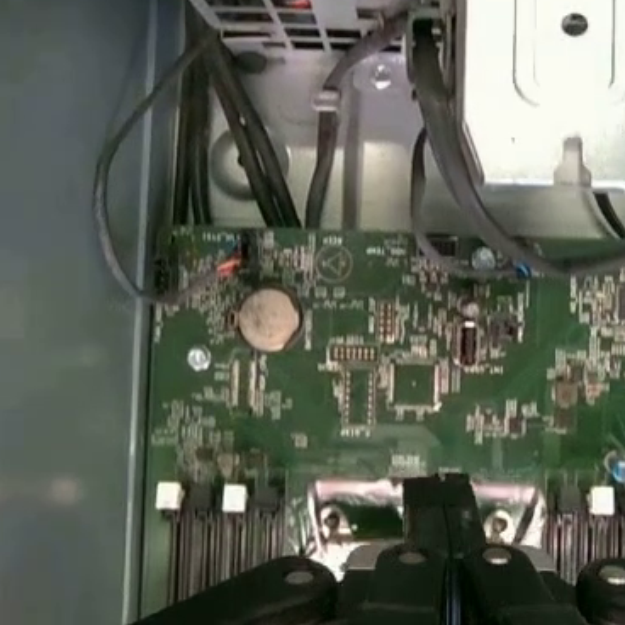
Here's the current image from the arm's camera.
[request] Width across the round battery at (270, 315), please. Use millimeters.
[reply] 21 millimeters
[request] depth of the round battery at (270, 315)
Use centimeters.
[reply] 22.0 centimeters
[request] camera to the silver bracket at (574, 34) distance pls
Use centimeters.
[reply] 14.9 centimeters
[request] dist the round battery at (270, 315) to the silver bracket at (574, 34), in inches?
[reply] 5.1 inches
